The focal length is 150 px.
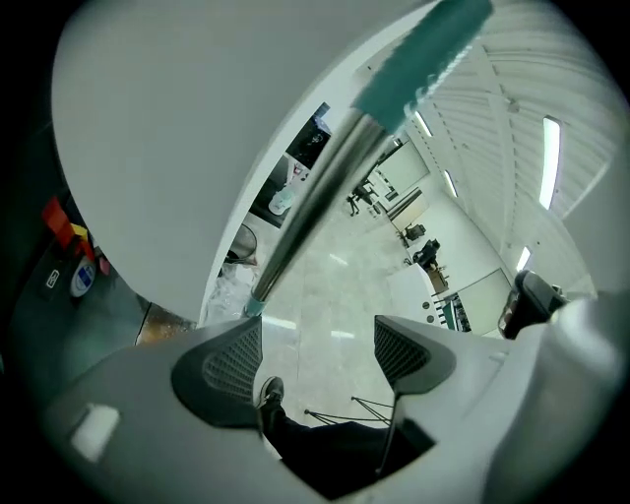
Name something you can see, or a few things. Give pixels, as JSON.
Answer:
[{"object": "metal shaft", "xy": [315, 202]}]

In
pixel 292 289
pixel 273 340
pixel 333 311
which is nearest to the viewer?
pixel 273 340

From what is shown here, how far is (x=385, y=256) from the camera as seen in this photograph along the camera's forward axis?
296.7cm

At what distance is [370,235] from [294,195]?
248.4 cm

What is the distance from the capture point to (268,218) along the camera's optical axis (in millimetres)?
794

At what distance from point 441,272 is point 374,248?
3.101m

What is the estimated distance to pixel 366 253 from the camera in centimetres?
236.5

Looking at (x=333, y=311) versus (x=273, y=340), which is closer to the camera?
(x=273, y=340)

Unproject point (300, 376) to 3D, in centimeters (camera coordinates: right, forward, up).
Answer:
(-10.5, 76.2, -82.4)

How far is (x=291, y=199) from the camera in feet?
2.663

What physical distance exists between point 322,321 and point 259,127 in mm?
1247

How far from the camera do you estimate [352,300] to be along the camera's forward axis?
1.501m

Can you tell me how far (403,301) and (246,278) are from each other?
2320 mm

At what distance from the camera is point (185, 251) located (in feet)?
0.305

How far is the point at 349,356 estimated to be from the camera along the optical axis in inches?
42.43

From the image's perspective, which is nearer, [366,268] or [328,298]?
[328,298]

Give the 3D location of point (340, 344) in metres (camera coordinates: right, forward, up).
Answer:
(0.190, 1.096, -0.807)

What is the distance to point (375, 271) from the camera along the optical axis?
225.4 cm
